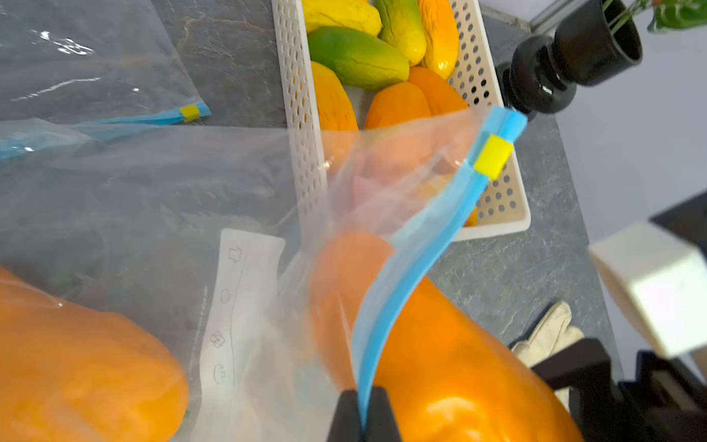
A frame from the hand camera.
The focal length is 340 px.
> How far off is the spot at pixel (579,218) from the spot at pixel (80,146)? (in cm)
69.3 cm.
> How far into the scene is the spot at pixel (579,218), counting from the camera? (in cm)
59.6 cm.
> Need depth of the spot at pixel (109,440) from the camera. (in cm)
18.9 cm.
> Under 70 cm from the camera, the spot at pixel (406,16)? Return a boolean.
True
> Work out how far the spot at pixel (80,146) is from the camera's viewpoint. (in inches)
10.2 in.
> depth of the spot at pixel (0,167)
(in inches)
9.3 in.
